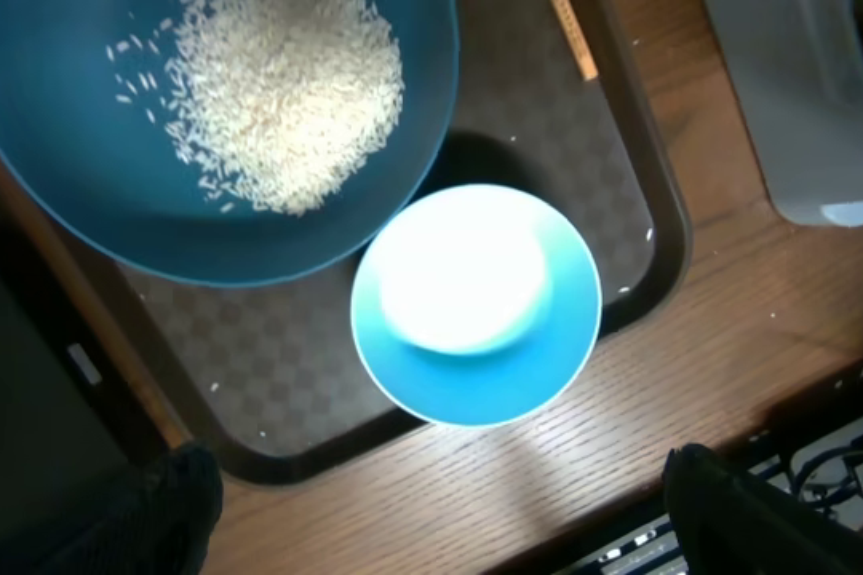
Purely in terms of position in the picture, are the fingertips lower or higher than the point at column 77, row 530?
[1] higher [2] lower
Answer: 1
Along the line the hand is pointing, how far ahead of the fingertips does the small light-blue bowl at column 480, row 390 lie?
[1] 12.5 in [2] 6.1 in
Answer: 2
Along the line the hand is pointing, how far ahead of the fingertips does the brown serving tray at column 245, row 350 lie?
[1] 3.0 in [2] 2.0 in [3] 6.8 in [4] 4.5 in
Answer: 3
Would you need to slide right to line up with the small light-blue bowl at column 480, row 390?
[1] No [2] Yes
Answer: 2
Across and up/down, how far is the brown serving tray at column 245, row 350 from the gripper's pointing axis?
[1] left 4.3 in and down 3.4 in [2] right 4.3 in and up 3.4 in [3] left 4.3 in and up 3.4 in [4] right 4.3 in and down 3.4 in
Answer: 1
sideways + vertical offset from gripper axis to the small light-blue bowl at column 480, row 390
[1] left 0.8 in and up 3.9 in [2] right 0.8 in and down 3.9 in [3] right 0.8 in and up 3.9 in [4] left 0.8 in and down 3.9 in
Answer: 2
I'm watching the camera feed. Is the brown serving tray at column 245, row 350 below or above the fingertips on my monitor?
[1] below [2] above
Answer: 2
